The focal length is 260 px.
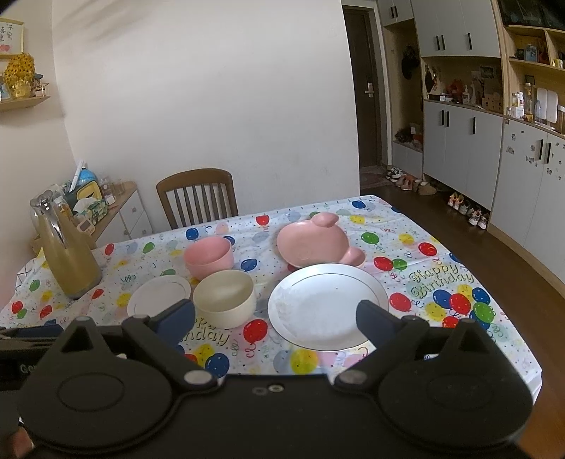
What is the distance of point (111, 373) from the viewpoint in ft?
0.163

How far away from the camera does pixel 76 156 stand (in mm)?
1143

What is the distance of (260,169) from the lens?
1416 millimetres

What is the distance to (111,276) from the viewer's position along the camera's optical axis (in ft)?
2.033

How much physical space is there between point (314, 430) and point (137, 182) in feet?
5.068

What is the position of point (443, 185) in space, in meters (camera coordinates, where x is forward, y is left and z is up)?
(2.330, -1.751, 0.574)

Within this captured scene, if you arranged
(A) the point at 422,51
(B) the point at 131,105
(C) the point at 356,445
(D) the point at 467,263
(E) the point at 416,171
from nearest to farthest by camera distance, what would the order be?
(C) the point at 356,445, (B) the point at 131,105, (D) the point at 467,263, (A) the point at 422,51, (E) the point at 416,171

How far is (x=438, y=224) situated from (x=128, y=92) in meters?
2.439

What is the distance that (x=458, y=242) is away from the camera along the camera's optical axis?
170.7 cm

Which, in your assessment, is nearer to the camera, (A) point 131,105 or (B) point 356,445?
(B) point 356,445

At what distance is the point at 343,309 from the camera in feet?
1.452

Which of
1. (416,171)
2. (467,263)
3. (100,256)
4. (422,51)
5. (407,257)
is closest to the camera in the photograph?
(407,257)

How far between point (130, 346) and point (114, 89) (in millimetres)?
1505

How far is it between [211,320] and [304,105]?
1235 millimetres

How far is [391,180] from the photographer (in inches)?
109.83

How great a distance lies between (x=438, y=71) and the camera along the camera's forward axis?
75.02 inches

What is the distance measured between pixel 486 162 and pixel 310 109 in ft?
5.084

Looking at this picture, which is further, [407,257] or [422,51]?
[422,51]

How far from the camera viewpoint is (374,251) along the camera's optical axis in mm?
574

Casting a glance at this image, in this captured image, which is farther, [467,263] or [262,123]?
[467,263]

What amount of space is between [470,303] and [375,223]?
345 mm

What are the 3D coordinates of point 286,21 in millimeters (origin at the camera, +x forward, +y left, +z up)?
(1017, -48, 1142)

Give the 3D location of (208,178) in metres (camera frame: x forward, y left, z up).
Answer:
(1.289, 0.350, 0.314)
